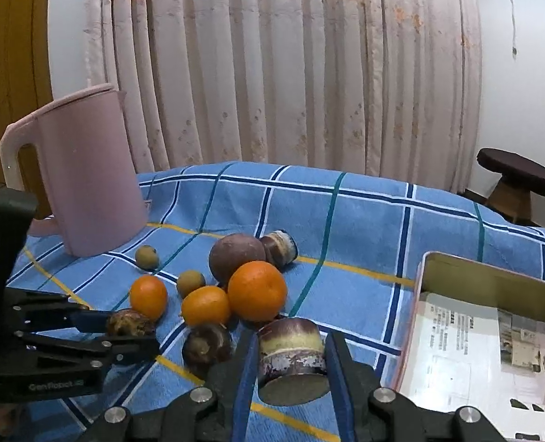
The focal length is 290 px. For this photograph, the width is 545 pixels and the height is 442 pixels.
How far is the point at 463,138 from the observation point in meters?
1.78

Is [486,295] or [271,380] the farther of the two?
[486,295]

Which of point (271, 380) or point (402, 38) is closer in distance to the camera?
point (271, 380)

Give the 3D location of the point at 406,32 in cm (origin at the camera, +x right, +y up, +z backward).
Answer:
(68.4, 106.2, -119.7)

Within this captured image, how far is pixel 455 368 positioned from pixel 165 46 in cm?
106.0

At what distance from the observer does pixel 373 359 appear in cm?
17.5

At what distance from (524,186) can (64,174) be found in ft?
6.72

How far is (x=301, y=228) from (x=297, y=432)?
204 millimetres

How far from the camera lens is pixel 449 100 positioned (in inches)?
60.44

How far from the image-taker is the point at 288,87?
3.562 feet

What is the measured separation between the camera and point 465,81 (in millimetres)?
1571

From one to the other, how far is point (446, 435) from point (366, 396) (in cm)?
2.8

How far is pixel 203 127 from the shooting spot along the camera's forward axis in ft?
3.16

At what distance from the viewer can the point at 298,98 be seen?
3.618 feet

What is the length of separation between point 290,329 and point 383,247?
171mm

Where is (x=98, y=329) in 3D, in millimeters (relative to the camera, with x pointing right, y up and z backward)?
(-142, -81, -189)

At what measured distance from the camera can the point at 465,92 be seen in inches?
63.38

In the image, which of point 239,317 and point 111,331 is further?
point 239,317

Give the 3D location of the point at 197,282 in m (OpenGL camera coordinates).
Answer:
(-0.067, -0.053, -0.244)

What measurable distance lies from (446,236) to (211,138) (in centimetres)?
90.1

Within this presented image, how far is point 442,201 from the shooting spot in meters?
0.25

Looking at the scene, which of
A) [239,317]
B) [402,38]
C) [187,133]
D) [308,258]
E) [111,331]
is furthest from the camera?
[402,38]

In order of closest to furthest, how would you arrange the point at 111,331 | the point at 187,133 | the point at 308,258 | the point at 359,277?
the point at 111,331 < the point at 359,277 < the point at 308,258 < the point at 187,133
